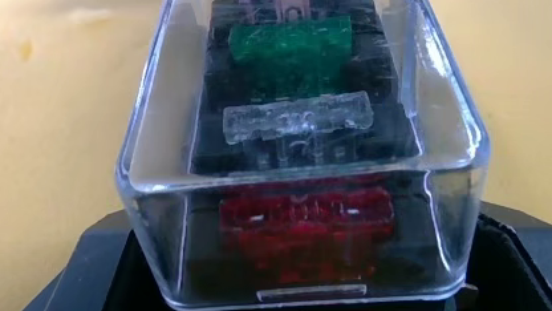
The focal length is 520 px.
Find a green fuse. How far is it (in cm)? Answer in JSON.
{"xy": [295, 60], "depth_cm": 8.3}
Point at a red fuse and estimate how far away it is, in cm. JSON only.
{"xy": [315, 238], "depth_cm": 6.4}
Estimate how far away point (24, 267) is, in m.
0.10
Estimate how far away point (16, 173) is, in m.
0.12
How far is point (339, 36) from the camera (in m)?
0.09
